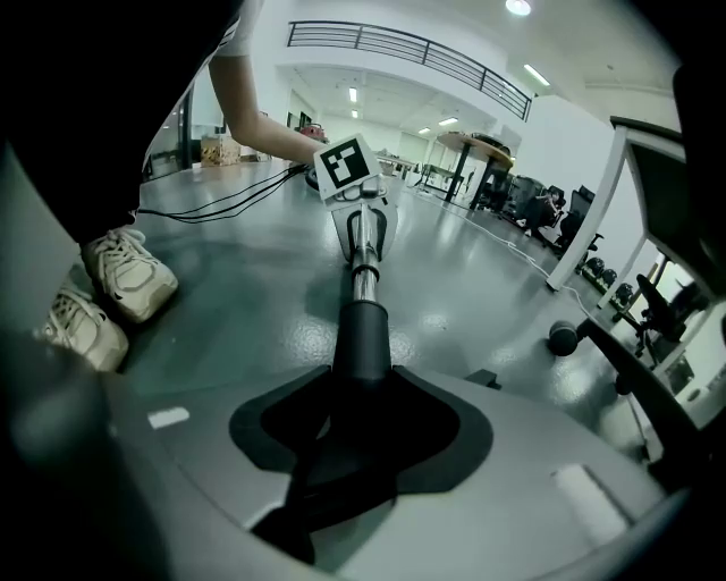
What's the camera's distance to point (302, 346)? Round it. 18 cm.
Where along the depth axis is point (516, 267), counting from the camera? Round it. 55 cm.
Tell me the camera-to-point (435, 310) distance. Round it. 26 cm.
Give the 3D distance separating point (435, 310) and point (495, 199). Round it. 335 cm.
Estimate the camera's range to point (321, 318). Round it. 21 cm.
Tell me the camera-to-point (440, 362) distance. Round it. 19 cm.
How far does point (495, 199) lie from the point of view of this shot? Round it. 233 cm.
